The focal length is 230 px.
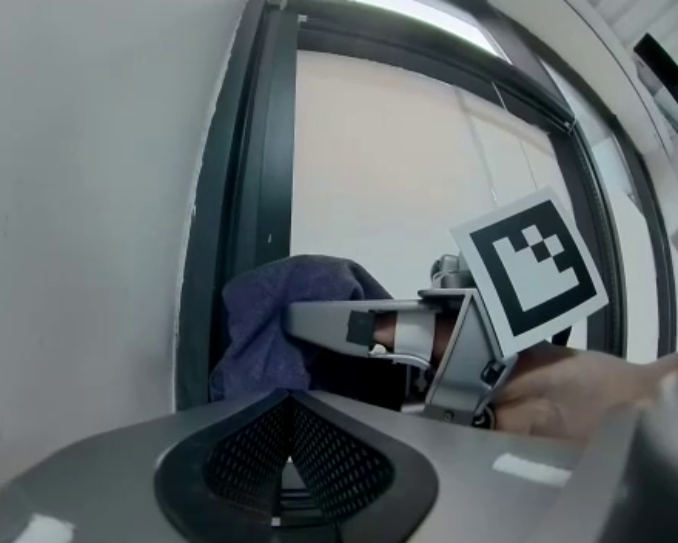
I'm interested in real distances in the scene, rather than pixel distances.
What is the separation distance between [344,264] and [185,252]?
0.14 m

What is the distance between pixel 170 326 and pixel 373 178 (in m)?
0.34

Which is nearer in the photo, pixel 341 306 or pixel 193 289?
pixel 341 306

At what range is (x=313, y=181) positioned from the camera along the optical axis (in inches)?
13.09

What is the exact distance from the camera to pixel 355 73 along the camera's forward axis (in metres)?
0.40

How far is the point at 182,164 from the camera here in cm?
16.7

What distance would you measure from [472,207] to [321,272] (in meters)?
0.37

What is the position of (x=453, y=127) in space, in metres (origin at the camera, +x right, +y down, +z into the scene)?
(0.252, -0.299, 0.445)

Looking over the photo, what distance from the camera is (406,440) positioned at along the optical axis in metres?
0.07

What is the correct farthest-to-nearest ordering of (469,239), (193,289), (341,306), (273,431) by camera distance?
(193,289) → (341,306) → (469,239) → (273,431)

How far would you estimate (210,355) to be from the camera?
6.78 inches

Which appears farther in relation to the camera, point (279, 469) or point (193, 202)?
point (193, 202)

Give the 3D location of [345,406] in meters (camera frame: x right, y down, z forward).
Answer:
(0.005, 0.056, 0.090)

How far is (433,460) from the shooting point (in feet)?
0.18

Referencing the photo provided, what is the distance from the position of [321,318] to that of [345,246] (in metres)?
0.19

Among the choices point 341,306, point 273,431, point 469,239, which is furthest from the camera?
point 341,306

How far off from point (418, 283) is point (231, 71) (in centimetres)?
39.1

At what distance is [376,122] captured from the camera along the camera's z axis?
1.272 ft

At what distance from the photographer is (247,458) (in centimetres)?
6.6

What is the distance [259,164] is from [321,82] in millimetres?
294

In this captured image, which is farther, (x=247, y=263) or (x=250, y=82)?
(x=250, y=82)

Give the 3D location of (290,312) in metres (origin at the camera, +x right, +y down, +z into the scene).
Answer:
(-0.034, 0.029, 0.160)

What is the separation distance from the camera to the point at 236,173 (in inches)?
8.43
